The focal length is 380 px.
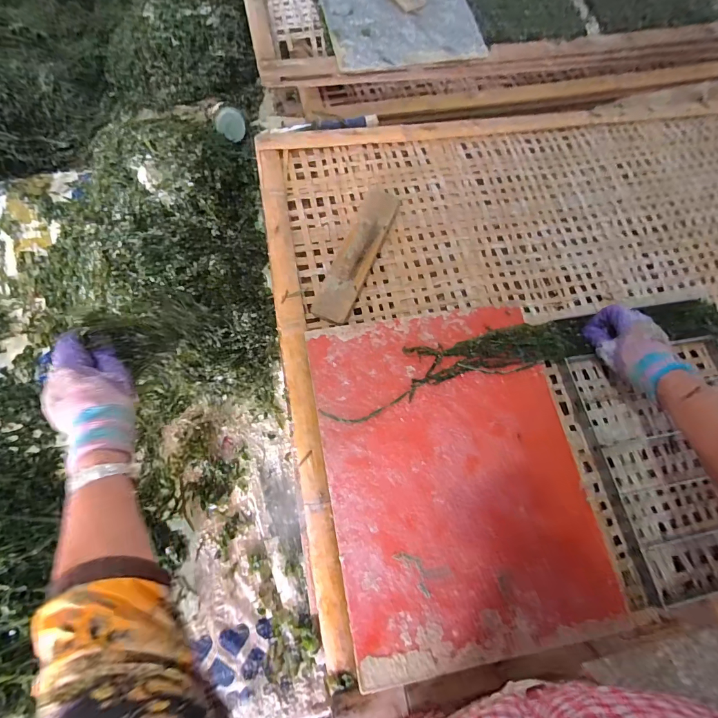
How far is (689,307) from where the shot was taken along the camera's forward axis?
1.970 feet

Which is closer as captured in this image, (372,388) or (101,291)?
(372,388)

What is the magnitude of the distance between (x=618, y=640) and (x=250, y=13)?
1134mm

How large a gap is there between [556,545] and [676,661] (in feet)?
4.237

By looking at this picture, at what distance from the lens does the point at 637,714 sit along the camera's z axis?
21.4cm

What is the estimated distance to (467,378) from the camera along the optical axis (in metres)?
0.505

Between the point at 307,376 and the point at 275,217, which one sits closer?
the point at 307,376

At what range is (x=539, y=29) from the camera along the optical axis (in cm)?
75.5

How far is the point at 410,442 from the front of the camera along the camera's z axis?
46.9cm

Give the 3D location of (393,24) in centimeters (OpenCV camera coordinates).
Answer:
(6.2, -62.1, 72.2)

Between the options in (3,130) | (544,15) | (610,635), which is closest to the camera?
(610,635)

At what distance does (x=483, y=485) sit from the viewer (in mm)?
460

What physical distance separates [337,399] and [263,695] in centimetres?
35.9

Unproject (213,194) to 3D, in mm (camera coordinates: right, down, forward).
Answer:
(-238, -266, 612)

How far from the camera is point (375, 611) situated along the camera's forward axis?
403mm

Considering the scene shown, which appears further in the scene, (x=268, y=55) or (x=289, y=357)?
(x=268, y=55)

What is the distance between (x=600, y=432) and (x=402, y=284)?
0.343 meters

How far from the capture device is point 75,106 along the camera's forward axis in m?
0.777

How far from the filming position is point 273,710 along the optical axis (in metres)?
0.430

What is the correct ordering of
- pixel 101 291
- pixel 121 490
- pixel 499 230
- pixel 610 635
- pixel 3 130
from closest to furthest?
pixel 121 490
pixel 610 635
pixel 101 291
pixel 499 230
pixel 3 130

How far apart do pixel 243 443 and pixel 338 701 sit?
32.4 cm

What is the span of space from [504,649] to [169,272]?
2.099ft

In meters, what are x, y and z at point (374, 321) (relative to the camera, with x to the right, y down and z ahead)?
(0.020, -0.053, 0.536)
